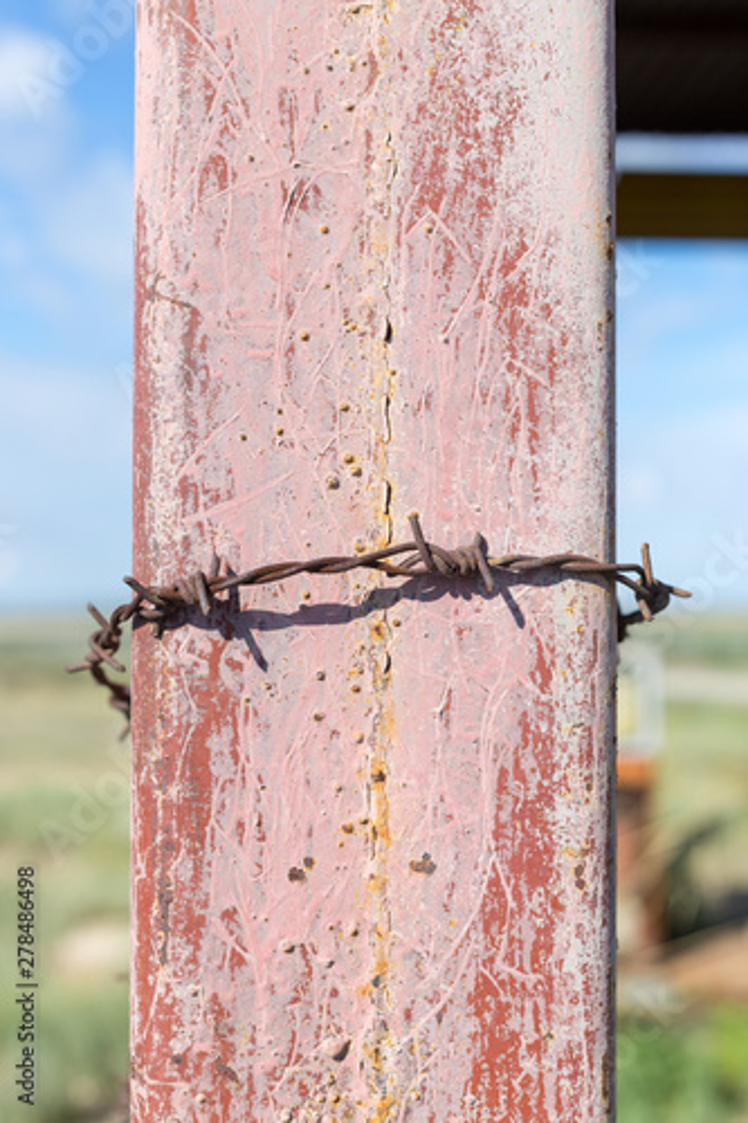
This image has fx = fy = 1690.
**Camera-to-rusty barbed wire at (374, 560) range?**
599 mm.

